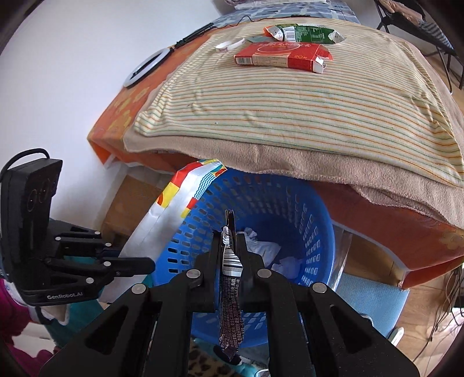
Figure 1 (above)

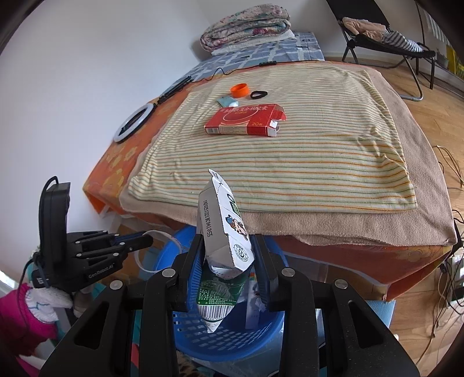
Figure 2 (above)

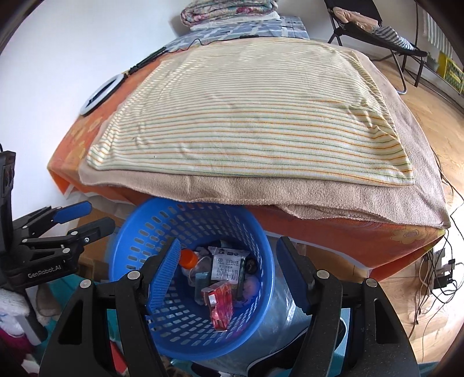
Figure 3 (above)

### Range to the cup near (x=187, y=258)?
approximately 15.1 inches

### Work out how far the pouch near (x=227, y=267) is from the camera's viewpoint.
approximately 14.9 inches

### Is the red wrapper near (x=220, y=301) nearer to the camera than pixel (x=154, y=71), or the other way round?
the red wrapper near (x=220, y=301)

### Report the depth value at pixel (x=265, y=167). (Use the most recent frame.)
approximately 6.9 inches

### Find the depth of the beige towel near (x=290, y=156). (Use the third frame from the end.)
approximately 6.3 inches

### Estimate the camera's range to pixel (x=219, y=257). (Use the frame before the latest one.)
approximately 3.8 inches

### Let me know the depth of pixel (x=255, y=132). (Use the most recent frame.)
approximately 8.0 inches

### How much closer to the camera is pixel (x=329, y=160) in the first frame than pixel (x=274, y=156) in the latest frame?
1.6 inches

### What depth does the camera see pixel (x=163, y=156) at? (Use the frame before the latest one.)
approximately 15.0 inches

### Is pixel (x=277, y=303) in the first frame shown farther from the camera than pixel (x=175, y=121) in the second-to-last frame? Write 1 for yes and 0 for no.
0

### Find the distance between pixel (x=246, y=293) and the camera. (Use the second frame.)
approximately 16.0 inches

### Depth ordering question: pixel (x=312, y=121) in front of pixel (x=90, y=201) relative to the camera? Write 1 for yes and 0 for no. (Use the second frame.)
1

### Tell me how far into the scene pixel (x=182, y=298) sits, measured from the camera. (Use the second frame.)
approximately 2.6 inches

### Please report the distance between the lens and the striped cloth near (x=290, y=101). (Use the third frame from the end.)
approximately 7.2 inches

